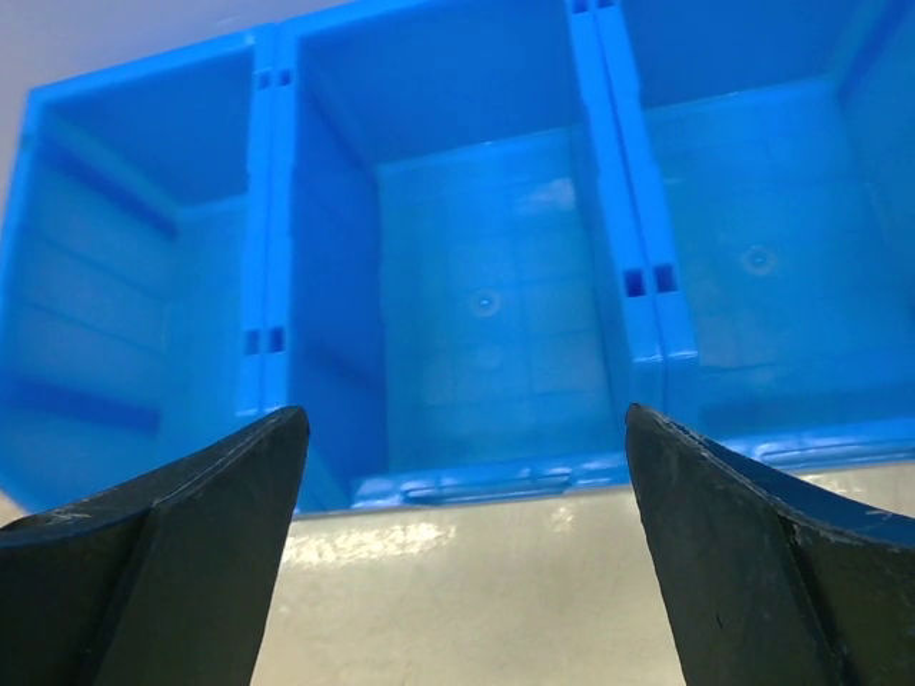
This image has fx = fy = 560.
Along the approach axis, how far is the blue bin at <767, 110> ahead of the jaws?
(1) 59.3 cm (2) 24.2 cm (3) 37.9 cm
(2)

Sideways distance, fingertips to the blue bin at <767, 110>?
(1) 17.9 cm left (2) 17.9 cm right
(2)

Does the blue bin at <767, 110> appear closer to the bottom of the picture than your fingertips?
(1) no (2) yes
(1)

